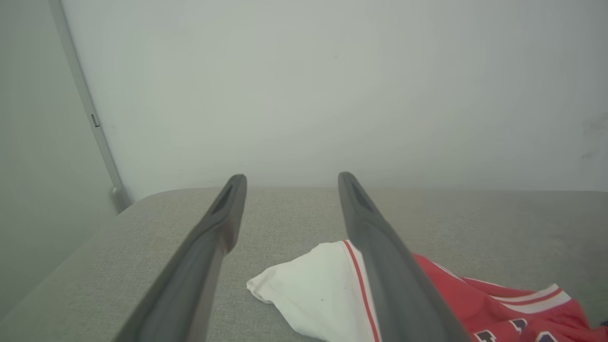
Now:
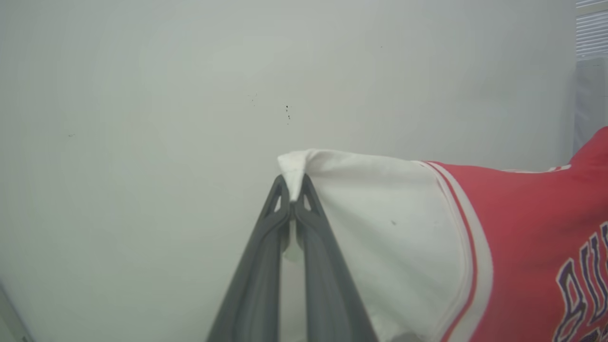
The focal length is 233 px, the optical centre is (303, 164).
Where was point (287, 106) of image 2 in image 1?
out of view
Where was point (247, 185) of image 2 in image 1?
[306, 16]
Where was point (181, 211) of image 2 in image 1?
[233, 30]
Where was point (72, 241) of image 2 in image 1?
[131, 39]
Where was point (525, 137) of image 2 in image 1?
out of view
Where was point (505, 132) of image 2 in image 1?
out of view
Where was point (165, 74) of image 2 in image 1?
out of view
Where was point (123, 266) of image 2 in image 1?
[173, 77]
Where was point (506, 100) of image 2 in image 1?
out of view
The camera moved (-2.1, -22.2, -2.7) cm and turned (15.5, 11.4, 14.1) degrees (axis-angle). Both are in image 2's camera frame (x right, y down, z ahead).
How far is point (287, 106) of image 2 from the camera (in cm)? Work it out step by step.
In image 1: out of view, so can't triangulate
Estimated depth: about 60.1 cm
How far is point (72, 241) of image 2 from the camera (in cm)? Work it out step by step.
In image 1: (131, 39)
Lens distortion: too large to triangulate
Estimated depth: about 52.3 cm
